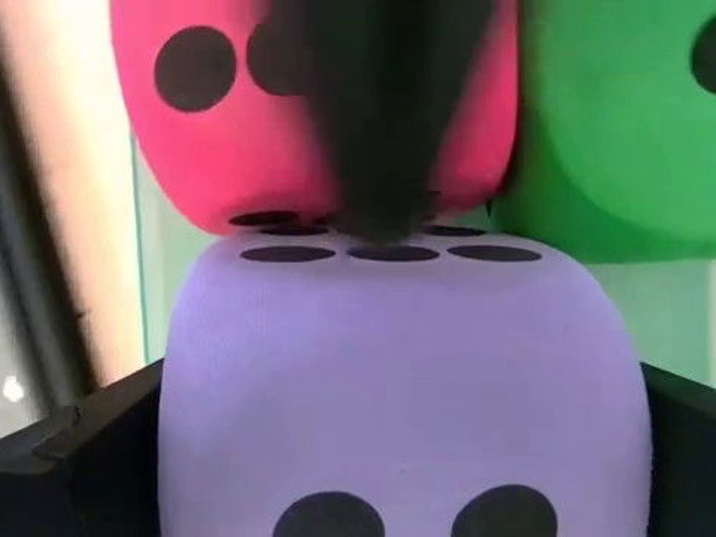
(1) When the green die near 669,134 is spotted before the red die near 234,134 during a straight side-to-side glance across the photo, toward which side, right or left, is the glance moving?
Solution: left
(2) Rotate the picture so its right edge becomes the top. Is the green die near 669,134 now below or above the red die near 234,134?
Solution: above
